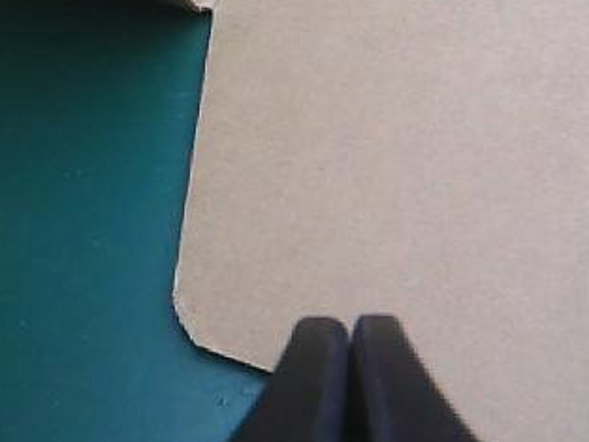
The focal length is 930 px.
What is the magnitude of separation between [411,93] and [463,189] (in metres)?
0.034

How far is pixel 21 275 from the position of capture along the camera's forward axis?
24.7 centimetres

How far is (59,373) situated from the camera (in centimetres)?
23.6

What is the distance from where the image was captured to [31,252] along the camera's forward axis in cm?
24.9

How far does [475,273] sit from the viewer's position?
0.246 meters

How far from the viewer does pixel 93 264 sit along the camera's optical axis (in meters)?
0.248

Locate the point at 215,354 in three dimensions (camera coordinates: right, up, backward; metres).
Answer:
(-0.020, -0.033, -0.238)

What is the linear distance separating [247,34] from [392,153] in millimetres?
58

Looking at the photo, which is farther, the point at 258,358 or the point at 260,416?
the point at 258,358

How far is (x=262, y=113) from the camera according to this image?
10.48 inches

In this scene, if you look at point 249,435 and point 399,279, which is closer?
point 249,435

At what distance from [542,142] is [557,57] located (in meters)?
0.031

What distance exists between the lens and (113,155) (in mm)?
262

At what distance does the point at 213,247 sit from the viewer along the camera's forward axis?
0.818ft

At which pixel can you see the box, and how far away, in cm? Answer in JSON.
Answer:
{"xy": [580, 15], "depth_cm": 28.2}

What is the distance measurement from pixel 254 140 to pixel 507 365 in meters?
0.092

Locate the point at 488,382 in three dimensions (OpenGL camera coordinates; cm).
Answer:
(4.8, -4.0, -23.4)
